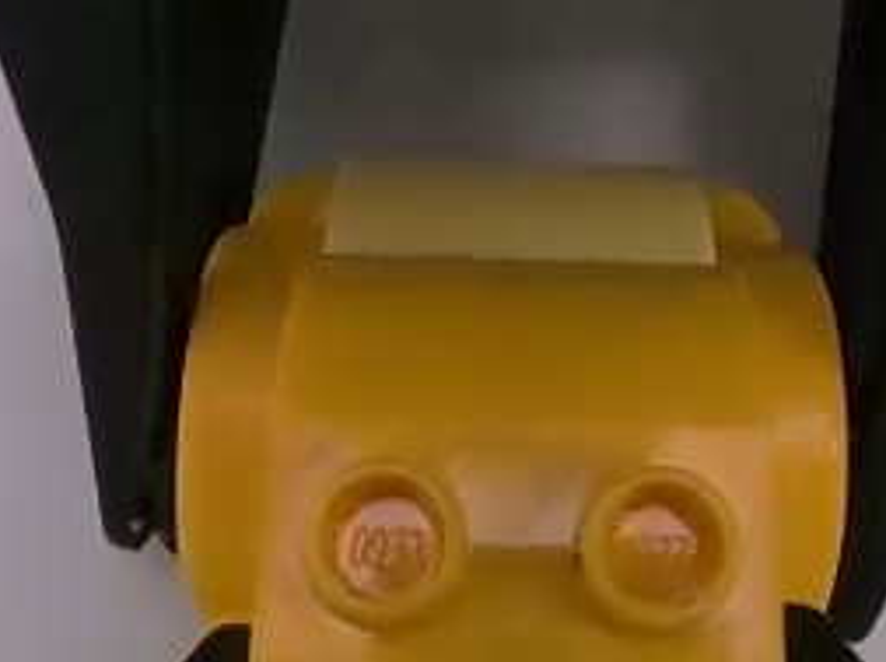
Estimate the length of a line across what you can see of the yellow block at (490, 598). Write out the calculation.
Physical size ≈ 4.3 cm
Edge pixels: (197, 598), (824, 598)
Size in pixels = 824 - 197 = 627 px
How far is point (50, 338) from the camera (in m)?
0.141
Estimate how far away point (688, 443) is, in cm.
8.4
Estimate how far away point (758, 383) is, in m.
0.087
